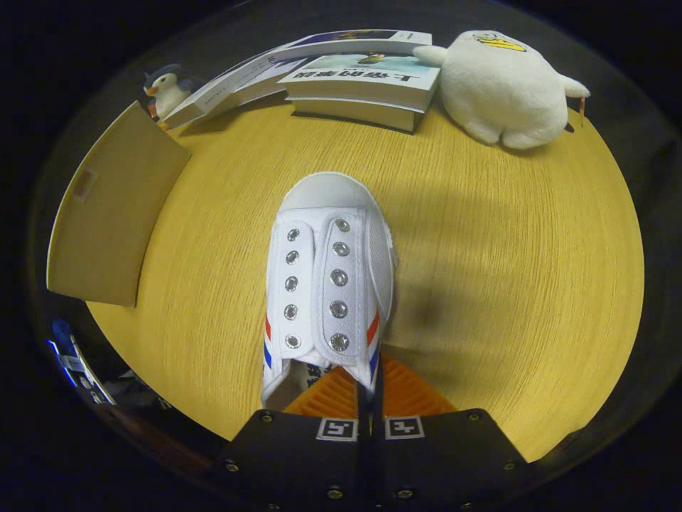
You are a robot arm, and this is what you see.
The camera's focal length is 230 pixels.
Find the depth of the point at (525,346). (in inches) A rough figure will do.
Its depth is about 6 in.

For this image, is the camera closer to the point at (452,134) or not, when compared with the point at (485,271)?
no

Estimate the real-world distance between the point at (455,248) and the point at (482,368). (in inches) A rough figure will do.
Somewhere around 5 in.

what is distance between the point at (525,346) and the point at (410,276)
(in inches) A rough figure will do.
My estimate is 5 in.

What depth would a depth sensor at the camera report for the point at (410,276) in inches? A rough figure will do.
7 in.

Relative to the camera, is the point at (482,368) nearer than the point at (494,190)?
yes

